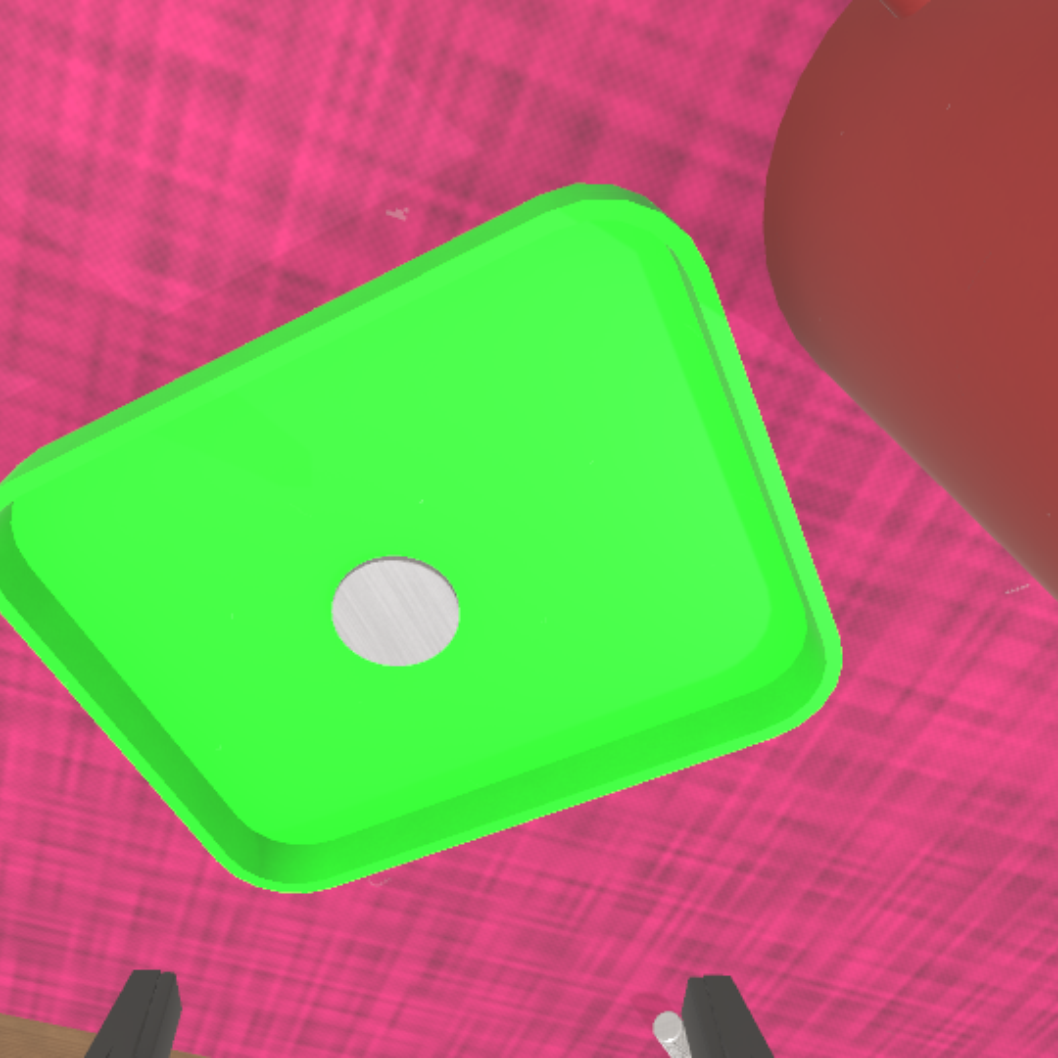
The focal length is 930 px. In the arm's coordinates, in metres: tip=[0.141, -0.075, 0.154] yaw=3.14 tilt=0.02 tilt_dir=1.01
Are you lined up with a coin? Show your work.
Coin: at (396, 610)
Where the gripper would land: (440, 626)
Offset right in the picture ≈ -0.009 m
Offset up in the picture ≈ 0.004 m
Picture right, in the arm's axes = (cos(yaw), sin(yaw)) = (cos(3.14), sin(3.14)) = (-1.000, 0.002)
Picture up, in the arm's axes = (-sin(yaw), cos(yaw)) = (-0.002, -1.000)
Move = offset right × picture right + offset up × picture up = -0.009 × (-1.000, 0.002) + 0.004 × (-0.002, -1.000) = (0.009, -0.004) m
Target = tip + move = (0.141, -0.075) + (0.009, -0.004) = (0.150, -0.079) m
Distance to move = √(0.009² + (-0.004)²) = 0.010 m
Lined up (within 0.02 m)? 0.010 < 0.02, so yes
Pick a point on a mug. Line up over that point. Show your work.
Mug: at (984, 267)
Where the gripper would land: (440, 626)
Offset right in the picture ≈ 0.049 m
Offset up in the picture ≈ 0.083 m
Picture right, in the arm's axes = (cos(yaw), sin(yaw)) = (cos(3.14), sin(3.14)) = (-1.000, 0.002)
Picture up, in the arm's axes = (-sin(yaw), cos(yaw)) = (-0.002, -1.000)
Move = offset right × picture right + offset up × picture up = 0.049 × (-1.000, 0.002) + 0.083 × (-0.002, -1.000) = (-0.049, -0.083) m
Target = tip + move = (0.141, -0.075) + (-0.049, -0.083) = (0.092, -0.158) m
Distance to move = √((-0.049)² + (-0.083)²) = 0.096 m
Lined up already (within 0.02 m)? 0.096 ≥ 0.02, so no
